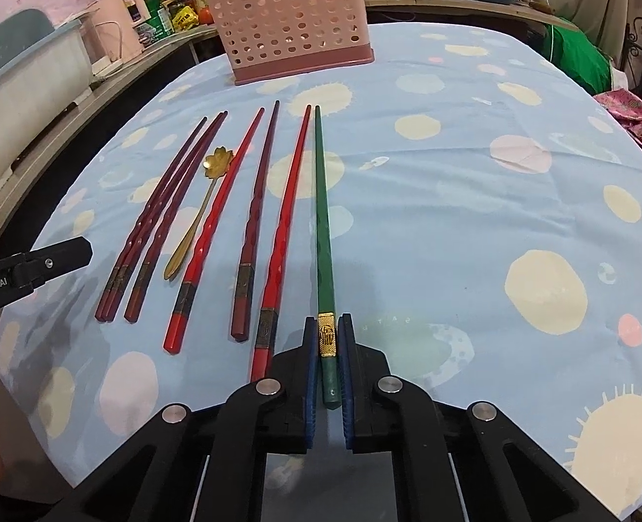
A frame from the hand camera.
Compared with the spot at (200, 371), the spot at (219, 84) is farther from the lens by 23.9 cm.
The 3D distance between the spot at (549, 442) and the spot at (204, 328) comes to 16.6 cm.
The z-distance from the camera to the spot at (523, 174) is 15.6 cm.
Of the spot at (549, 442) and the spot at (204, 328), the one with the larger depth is the spot at (204, 328).
